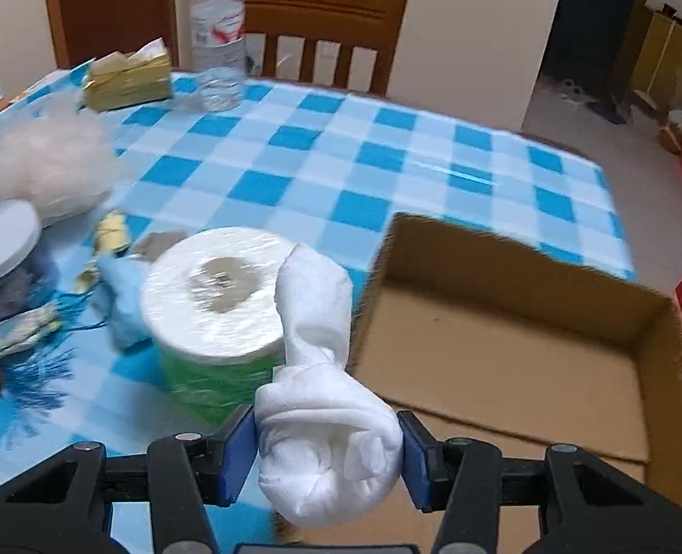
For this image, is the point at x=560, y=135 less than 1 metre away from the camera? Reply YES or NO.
NO
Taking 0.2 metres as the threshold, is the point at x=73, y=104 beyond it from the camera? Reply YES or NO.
YES
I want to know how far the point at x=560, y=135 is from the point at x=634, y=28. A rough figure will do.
1.6 metres
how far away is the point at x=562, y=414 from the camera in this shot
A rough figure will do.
0.3 metres
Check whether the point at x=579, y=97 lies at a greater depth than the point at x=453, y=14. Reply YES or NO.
YES
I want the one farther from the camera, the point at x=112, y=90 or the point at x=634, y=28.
the point at x=634, y=28
